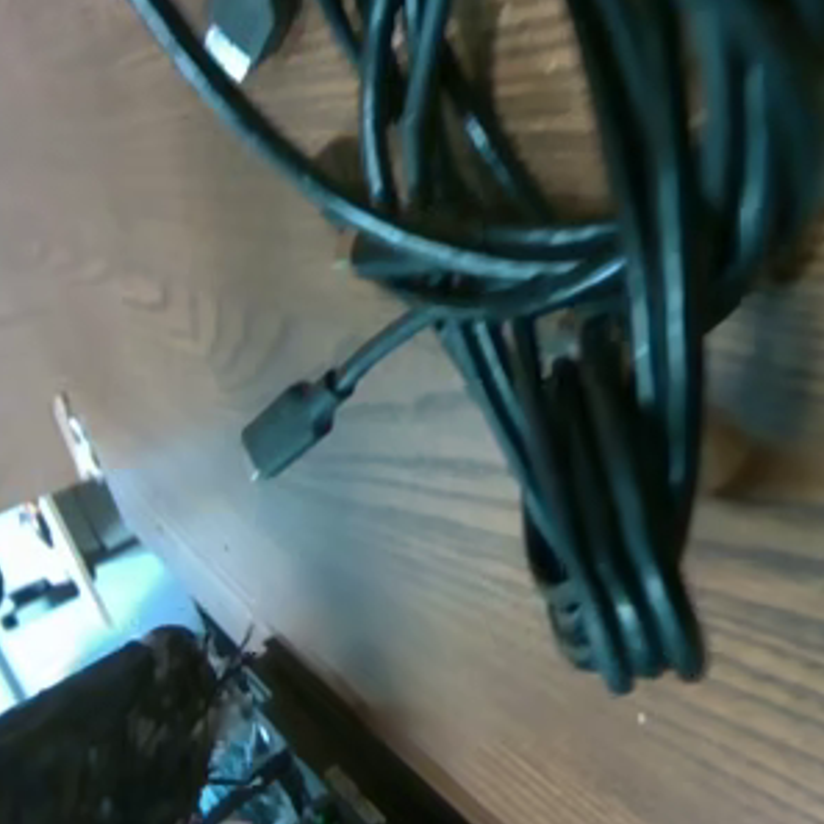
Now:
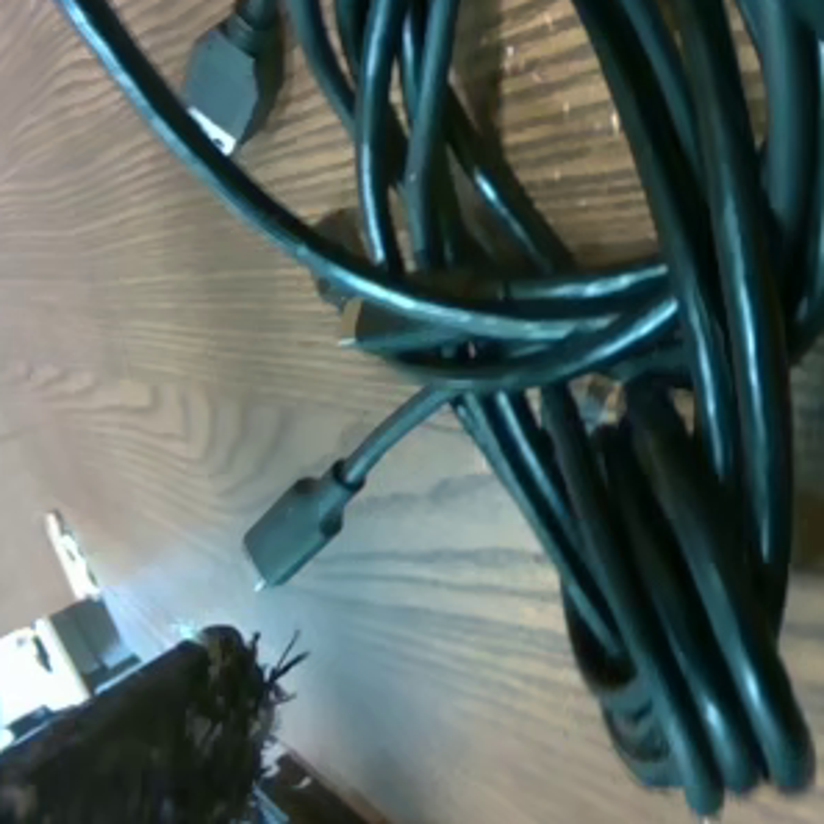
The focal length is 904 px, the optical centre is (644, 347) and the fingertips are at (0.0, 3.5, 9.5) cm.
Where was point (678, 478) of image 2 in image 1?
[611, 410]
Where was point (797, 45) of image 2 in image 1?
[724, 56]
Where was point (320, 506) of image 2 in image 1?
[312, 409]
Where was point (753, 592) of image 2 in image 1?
[663, 510]
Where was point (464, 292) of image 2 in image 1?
[448, 231]
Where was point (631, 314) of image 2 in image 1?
[590, 263]
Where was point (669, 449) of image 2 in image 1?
[608, 384]
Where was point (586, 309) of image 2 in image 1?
[553, 254]
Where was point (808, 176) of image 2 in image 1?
[735, 167]
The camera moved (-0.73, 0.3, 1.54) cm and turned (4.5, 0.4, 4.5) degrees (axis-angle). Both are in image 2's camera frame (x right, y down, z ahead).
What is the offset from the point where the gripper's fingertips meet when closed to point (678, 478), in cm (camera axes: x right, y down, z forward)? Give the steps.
Match in image 1: (611, 410)
Lens distortion: small
Corrected for the turn = (611, 410) rotated by (-4.5, -0.4, -4.5) degrees = (612, 485)
Shift in x = 612 − 678 = -66 px
Pixels from centre = 612 − 644 = -32 px
Depth = (focal length × move right − pixels from centre × move ahead) ÷ shift = (904 × (-0.73) − (-32) × 1.54) ÷ (-66) = (-659.92 − (-49.28)) ÷ (-66) = -610.64 ÷ (-66) = 9.3 cm
Right of the camera = (x − centre x) × depth ÷ focal length = (678 − 644) × 9.3 ÷ 904 = 0.3 cm
Down from the camera = (y − centre y) × depth ÷ focal length = (478 − 347) × 9.3 ÷ 904 = 1.3 cm
From the fingertips = (right, down, depth) − fingertips = (0.3, 1.3, 9.3) − (0.0, 3.5, 9.5) = (0.3, -2.2, -0.2) cm
Between the fingers? no
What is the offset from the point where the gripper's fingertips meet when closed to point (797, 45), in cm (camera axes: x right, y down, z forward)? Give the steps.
Match in image 1: (724, 56)
Lens distortion: small
Corrected for the turn = (724, 56) rotated by (-4.5, -0.4, -4.5) degrees = (696, 128)
Shift in x = 696 − 797 = -101 px
Pixels from centre = 696 − 644 = 52 px
Depth = (focal length × move right − pixels from centre × move ahead) ÷ shift = (904 × (-0.73) − 52 × 1.54) ÷ (-101) = (-659.92 − 80.08) ÷ (-101) = -740 ÷ (-101) = 7.3 cm
Right of the camera = (x − centre x) × depth ÷ focal length = (797 − 644) × 7.3 ÷ 904 = 1.2 cm
Down from the camera = (y − centre y) × depth ÷ focal length = (45 − 347) × 7.3 ÷ 904 = -2.4 cm
From the fingertips = (right, down, depth) − fingertips = (1.2, -2.4, 7.3) − (0.0, 3.5, 9.5) = (1.2, -5.9, -2.2) cm
Between the fingers? no
